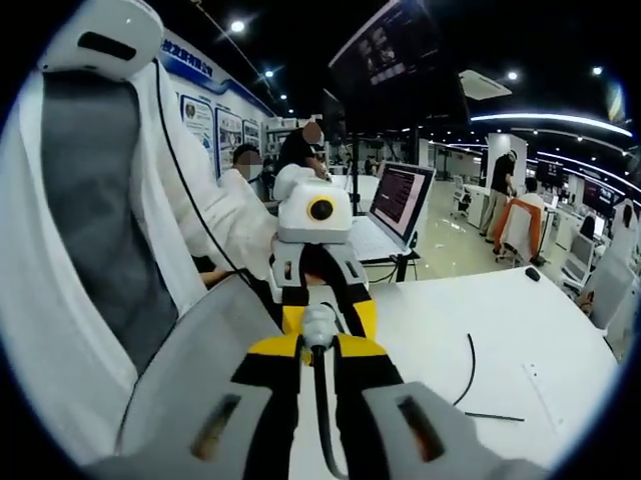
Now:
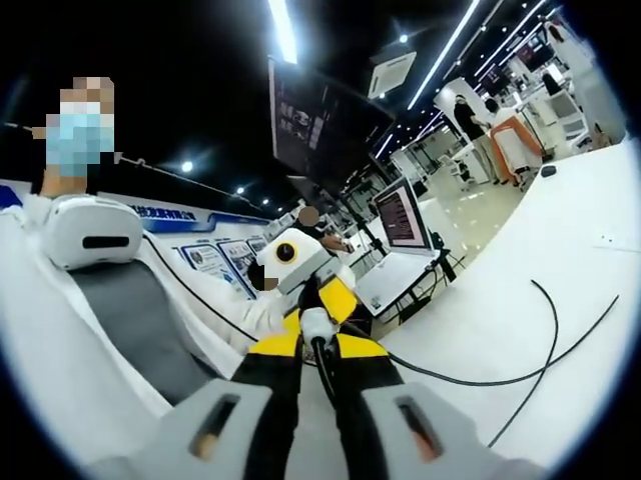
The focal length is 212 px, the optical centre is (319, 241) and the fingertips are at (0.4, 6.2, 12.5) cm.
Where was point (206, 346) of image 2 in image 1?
[152, 214]
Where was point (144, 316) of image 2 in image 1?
[101, 153]
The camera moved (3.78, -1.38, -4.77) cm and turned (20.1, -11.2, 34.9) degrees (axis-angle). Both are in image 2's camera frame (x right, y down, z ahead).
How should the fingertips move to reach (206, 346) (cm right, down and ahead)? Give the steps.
In image 1: (152, 214)
Lens distortion: too large to triangulate
Depth ≈ 26.9 cm
Right of the camera ≈ -17.7 cm
Down from the camera ≈ 16.5 cm
Offset = (right, down, depth) - fingertips = (-17.7, 16.5, 26.9) - (0.4, 6.2, 12.5) = (-18.1, 10.3, 14.4) cm
Between the fingers? no
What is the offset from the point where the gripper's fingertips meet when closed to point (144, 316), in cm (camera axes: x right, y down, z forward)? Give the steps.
In image 1: (101, 153)
Lens distortion: too large to triangulate
Depth ≈ 20.2 cm
Right of the camera ≈ -23.9 cm
Down from the camera ≈ 10.3 cm
Offset = (right, down, depth) - fingertips = (-23.9, 10.3, 20.2) - (0.4, 6.2, 12.5) = (-24.3, 4.1, 7.7) cm
Between the fingers? no
